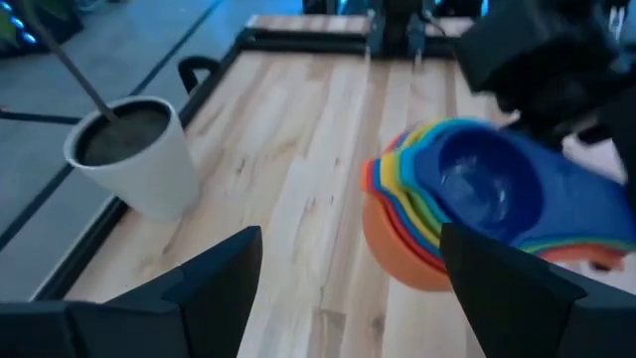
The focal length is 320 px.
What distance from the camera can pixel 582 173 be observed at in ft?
0.52

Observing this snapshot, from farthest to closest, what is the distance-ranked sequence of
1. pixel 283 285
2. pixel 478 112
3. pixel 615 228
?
pixel 478 112, pixel 283 285, pixel 615 228

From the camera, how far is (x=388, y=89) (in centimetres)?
66.6

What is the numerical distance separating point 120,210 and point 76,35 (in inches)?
147.74

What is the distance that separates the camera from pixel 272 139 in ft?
1.91

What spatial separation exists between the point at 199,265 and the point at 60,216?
2.17m

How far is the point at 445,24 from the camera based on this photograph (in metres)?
0.80

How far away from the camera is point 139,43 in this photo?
3.00m

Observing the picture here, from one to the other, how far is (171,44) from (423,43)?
2.91 m

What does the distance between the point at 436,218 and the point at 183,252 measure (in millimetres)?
390

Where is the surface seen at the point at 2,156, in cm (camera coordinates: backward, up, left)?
(-210.8, 16.3, 210.5)

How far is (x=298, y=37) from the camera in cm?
82.2

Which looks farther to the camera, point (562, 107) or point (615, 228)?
point (562, 107)

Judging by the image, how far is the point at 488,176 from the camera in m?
0.16

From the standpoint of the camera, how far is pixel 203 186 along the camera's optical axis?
51.6 centimetres

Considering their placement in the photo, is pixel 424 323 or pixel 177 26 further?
pixel 177 26

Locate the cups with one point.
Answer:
(457,199)

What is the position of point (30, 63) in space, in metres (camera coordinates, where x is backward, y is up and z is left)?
(-3.027, 1.122, 2.760)
